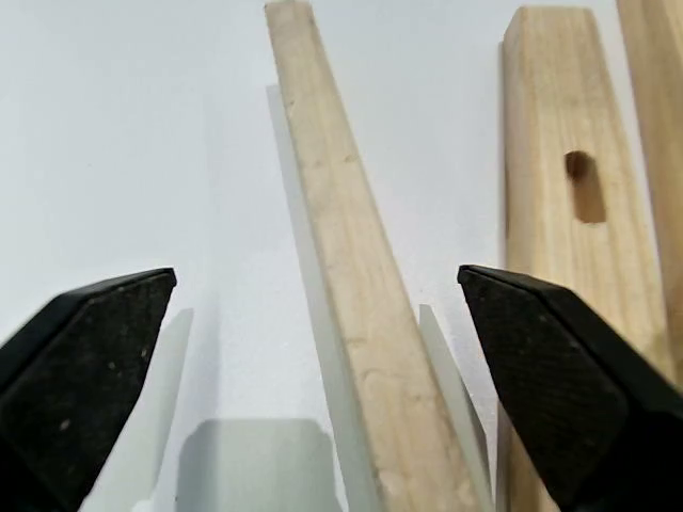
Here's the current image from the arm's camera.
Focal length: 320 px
Ranking the surface at [266, 446] and the surface at [57, 314] by depth, the farther comes out as the surface at [266, 446].
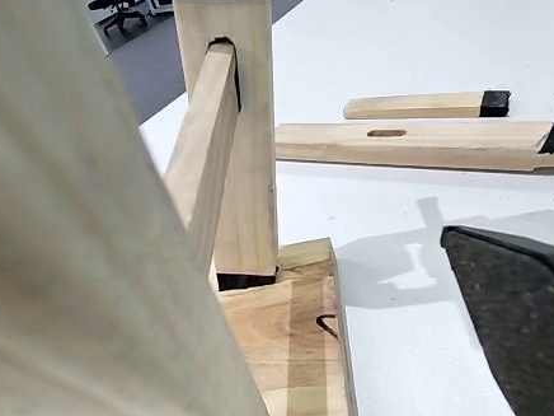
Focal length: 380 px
Ranking the surface at [516, 406] and the surface at [405, 340] by depth, the farther comes out as the surface at [405, 340].
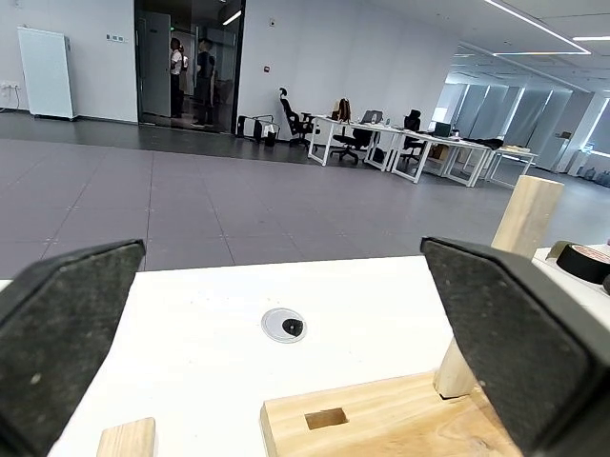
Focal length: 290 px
Ranking the surface at [284, 297] and the surface at [27, 304] by depth, the farther comes out as the surface at [284, 297].
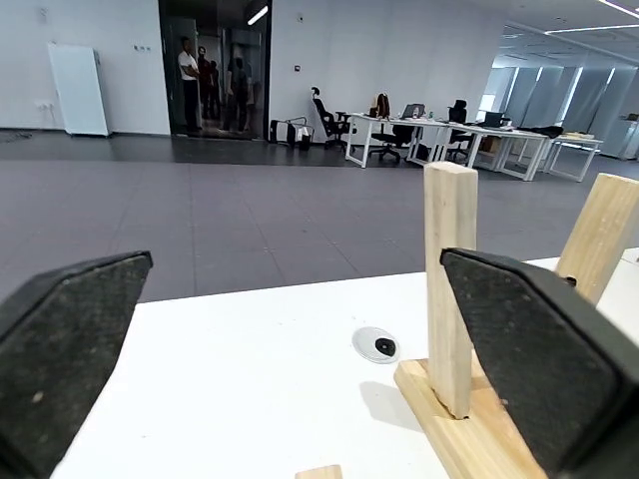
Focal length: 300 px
Ranking the surface at [134, 263] and the surface at [73, 278] by depth, the farther comes out as the surface at [134, 263].
